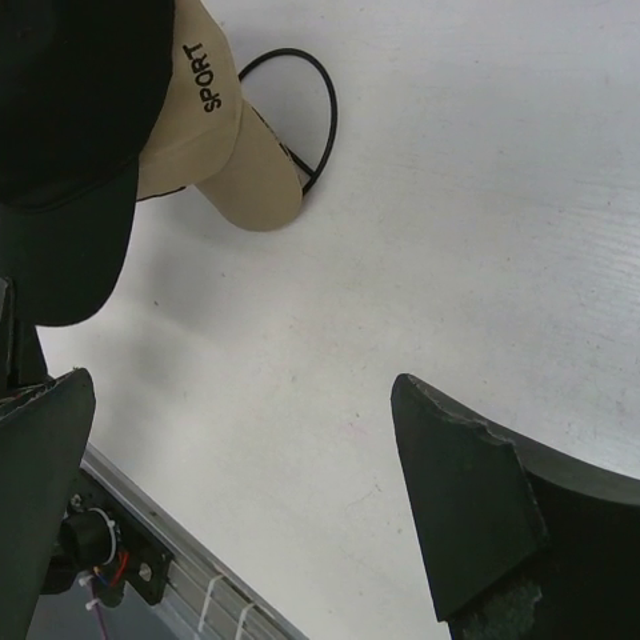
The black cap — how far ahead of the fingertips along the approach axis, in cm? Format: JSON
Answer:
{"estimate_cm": 18.5}
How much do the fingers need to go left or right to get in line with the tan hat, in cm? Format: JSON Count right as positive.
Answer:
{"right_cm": -2.9}
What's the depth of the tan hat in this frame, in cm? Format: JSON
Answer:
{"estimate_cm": 33.8}
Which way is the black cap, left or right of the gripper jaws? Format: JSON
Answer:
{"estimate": "left"}
